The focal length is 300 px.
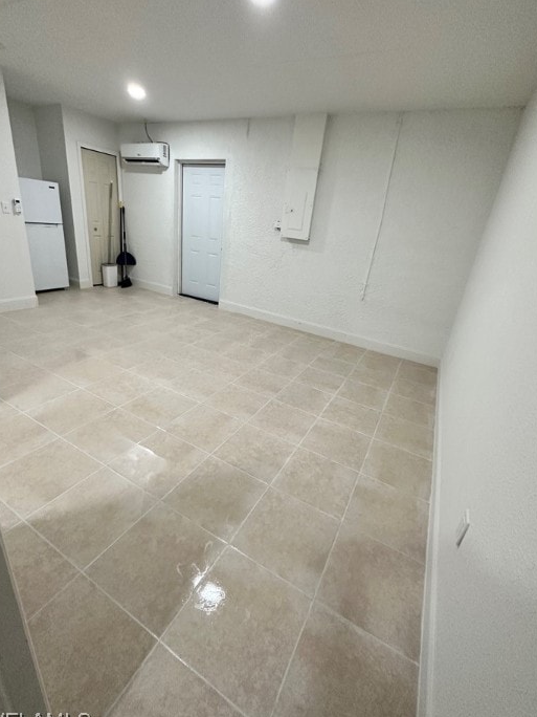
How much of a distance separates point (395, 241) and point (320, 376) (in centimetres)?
181

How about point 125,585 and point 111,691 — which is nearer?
point 111,691

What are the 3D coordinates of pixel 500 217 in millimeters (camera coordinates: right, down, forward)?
(1742, -1069, 2210)

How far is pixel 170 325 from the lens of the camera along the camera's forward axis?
12.8 feet

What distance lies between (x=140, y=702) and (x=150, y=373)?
82.7 inches

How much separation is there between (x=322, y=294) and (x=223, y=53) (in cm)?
256

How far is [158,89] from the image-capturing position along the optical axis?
3.06 metres

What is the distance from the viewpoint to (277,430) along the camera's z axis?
221 cm

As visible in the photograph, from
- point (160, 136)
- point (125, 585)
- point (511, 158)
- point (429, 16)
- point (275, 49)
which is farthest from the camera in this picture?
point (160, 136)

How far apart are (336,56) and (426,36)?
629 mm

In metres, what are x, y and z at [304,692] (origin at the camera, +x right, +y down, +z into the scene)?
(0.11, 1.07, 1.04)

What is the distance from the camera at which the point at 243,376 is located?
113 inches

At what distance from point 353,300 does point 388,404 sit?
1.59m

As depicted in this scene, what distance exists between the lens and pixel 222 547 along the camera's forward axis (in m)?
1.42

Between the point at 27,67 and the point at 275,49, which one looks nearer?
the point at 275,49

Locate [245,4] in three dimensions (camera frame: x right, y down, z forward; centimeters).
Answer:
(-14, -212, 167)

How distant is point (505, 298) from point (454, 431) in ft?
2.46

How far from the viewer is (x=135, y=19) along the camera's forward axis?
192 centimetres

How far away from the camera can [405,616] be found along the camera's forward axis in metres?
1.26

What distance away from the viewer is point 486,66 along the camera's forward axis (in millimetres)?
2036

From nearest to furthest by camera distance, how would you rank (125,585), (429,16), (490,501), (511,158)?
(490,501) → (125,585) → (429,16) → (511,158)

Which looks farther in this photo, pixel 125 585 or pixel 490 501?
pixel 125 585

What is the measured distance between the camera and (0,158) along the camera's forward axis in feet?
10.6
